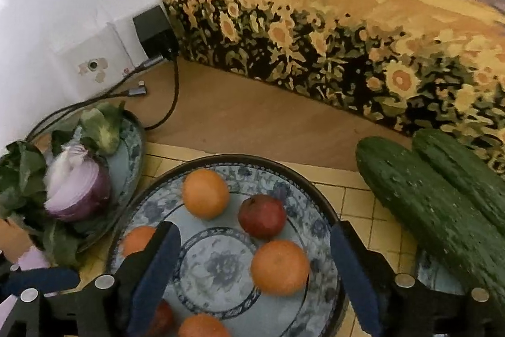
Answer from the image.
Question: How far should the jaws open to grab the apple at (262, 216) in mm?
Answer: approximately 31 millimeters

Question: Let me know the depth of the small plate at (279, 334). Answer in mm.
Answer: approximately 147 millimeters

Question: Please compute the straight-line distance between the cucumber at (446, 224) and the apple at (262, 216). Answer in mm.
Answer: approximately 111 millimeters

